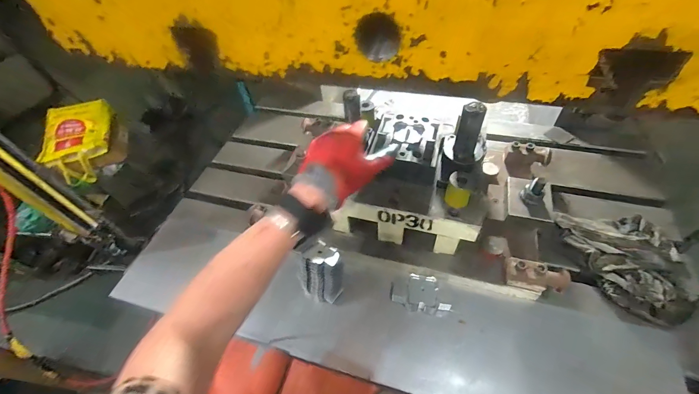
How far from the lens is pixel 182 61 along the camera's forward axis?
10.59 inches

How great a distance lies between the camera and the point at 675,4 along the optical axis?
15.1 centimetres

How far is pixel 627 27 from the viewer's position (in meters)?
0.163

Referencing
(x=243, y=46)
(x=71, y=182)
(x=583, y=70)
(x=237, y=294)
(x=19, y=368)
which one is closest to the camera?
(x=583, y=70)

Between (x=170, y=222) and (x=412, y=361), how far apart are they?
1.990 ft

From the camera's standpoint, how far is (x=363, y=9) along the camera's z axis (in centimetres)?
19.5

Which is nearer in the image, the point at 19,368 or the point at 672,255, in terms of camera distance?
the point at 672,255

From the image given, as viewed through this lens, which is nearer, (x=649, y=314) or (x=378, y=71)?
(x=378, y=71)

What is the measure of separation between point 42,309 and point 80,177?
767 millimetres

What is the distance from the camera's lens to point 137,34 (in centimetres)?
26.5

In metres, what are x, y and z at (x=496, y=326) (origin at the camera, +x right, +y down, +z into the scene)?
(0.248, 0.219, 0.523)

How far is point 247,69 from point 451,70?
160mm

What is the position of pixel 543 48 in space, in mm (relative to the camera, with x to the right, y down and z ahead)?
(114, -87, 182)

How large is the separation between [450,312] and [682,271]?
1.414 feet

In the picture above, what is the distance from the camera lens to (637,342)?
0.494m

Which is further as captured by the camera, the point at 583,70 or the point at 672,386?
the point at 672,386

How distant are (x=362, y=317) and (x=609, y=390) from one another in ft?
1.237

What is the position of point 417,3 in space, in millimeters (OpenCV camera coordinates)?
(40, -114, 183)

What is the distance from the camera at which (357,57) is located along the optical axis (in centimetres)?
22.0

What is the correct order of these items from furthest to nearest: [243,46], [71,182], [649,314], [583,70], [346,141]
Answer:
[71,182], [649,314], [346,141], [243,46], [583,70]

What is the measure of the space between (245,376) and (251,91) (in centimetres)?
129.8

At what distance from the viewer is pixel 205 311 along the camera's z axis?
31.2 cm

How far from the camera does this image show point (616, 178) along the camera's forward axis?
2.278ft
